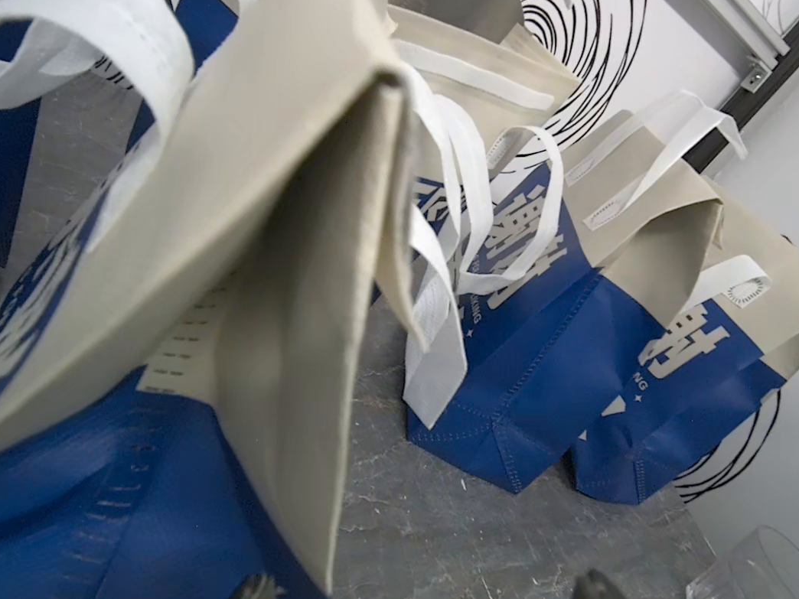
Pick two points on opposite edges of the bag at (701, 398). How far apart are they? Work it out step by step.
True size ≈ 25.6 cm
Edge pixels: (650, 496), (785, 239)
Apparent size = sqrt((785 - 650)^2 + (496 - 239)^2) = 290 px
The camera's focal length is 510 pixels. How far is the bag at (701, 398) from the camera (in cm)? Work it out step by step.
Depth = focal length * true size / apparent size = 510 * 25.6 / 290 = 45.0 cm
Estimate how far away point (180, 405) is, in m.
0.117
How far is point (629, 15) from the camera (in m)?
0.644
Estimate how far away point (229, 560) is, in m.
0.123
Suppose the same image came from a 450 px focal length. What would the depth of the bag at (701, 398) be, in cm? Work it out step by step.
Depth = focal length * true size / apparent size = 450 * 25.6 / 290 = 39.7 cm
